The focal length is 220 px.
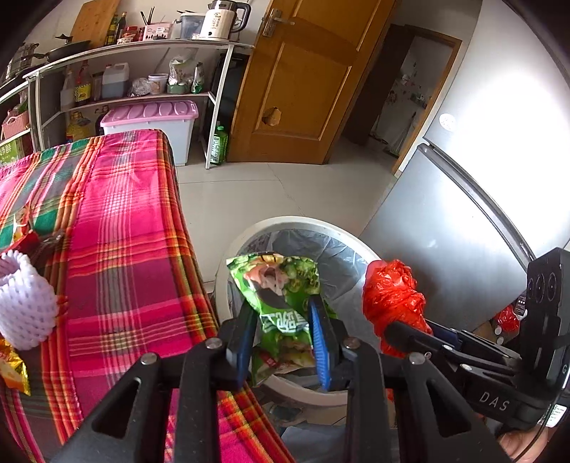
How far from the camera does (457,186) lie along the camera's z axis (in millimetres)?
398

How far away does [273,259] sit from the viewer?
12.0cm

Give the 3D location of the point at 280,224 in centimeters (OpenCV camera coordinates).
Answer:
(-0.2, -2.7, 29.0)

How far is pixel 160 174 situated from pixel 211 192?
2.838 ft

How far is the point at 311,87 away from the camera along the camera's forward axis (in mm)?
1074

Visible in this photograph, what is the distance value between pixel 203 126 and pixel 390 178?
1941mm

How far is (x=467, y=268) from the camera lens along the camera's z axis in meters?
0.39

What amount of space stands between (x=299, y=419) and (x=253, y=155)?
1.37m

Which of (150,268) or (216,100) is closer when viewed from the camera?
(150,268)

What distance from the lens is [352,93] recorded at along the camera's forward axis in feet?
3.95

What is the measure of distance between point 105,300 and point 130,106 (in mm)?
1339

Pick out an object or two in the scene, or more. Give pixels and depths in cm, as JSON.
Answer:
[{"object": "crumpled green wrapper", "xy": [281, 296], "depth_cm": 11.0}]

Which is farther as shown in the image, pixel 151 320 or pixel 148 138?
pixel 148 138

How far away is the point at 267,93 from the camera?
39.94 inches

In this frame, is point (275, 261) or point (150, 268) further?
point (150, 268)

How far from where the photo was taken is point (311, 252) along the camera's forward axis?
343mm

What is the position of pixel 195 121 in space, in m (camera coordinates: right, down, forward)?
(-0.570, -0.818, 1.205)

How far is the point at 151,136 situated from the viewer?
0.28 meters
